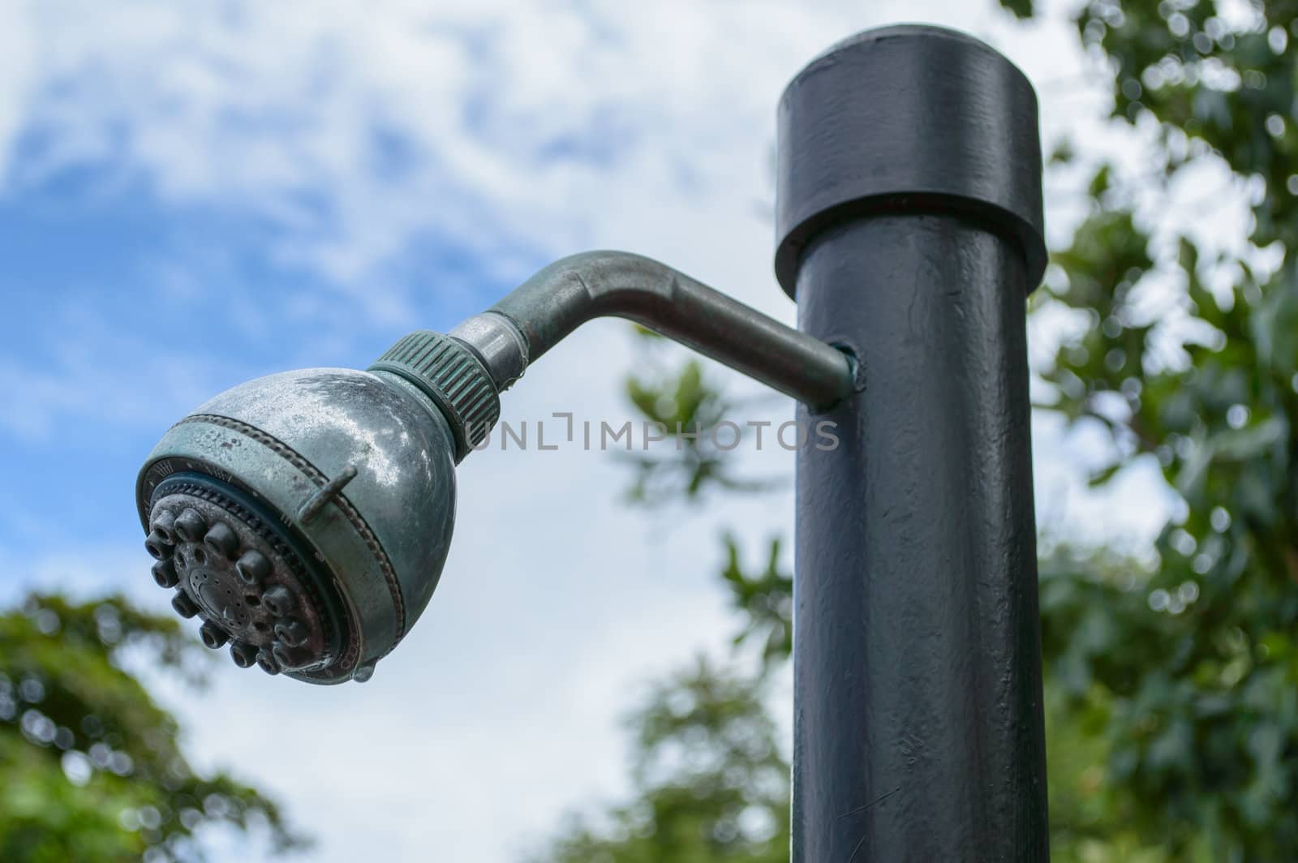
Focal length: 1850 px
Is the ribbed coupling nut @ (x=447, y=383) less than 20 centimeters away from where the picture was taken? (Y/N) N
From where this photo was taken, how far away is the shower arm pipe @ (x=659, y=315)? Approximately 52.4 centimeters.
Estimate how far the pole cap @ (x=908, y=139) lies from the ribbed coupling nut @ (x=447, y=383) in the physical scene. Looks like 16.2 centimeters.
